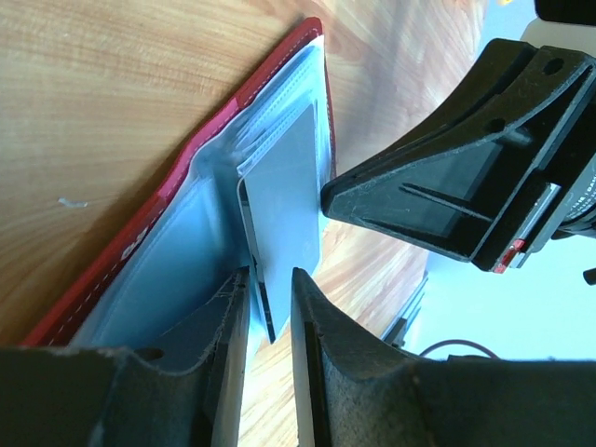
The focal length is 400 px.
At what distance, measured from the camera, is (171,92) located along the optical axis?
0.352ft

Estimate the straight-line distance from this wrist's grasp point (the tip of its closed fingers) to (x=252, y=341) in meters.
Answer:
0.049

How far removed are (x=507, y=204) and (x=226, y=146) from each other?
13.7cm

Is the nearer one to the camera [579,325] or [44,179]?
[44,179]

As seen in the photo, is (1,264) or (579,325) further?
(579,325)

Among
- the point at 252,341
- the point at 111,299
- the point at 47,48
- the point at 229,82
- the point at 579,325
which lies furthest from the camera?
the point at 579,325

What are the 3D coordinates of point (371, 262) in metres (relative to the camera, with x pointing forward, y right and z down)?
(0.353, 0.063, 0.033)

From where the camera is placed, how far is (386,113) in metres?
0.289

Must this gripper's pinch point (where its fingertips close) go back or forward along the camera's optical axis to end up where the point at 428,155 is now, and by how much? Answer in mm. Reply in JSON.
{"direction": "forward", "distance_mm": 30}

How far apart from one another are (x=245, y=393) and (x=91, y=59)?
0.161 meters

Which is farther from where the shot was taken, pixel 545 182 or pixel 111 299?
pixel 545 182

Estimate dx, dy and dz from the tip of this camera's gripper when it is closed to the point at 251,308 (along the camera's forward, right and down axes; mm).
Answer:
(5, -7, 14)

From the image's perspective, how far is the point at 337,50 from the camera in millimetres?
193

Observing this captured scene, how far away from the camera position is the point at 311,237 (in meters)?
0.187

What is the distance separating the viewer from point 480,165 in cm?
19.2

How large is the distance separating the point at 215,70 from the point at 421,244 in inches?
5.01

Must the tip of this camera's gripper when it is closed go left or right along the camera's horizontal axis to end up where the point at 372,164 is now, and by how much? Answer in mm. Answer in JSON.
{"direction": "right", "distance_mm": 44}

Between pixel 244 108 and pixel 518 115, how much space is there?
11.8 centimetres

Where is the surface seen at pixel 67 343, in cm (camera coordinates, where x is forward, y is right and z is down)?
(9.1, -5.5, 2.8)

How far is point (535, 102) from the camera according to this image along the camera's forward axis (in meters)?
0.172

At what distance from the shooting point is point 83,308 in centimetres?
9.4

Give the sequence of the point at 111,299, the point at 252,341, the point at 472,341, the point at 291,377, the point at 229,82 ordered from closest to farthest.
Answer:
the point at 111,299, the point at 229,82, the point at 252,341, the point at 291,377, the point at 472,341

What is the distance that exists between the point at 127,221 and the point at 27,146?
0.032 meters

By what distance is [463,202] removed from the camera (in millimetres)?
198

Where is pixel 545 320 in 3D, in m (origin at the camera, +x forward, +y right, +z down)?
(0.689, 0.410, 0.162)

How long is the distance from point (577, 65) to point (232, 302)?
0.167m

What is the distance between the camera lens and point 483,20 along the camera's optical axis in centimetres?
61.1
